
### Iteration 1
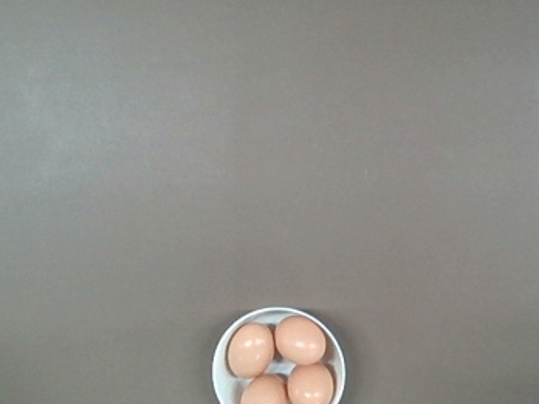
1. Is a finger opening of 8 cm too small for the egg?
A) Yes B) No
B

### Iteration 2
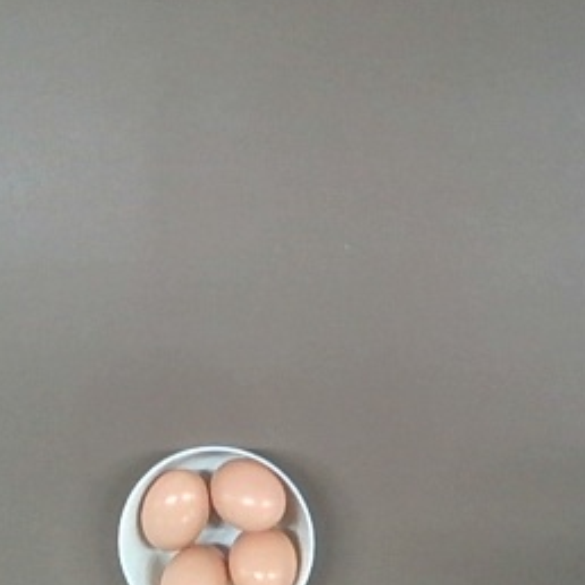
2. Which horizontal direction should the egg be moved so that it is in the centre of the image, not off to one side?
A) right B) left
A
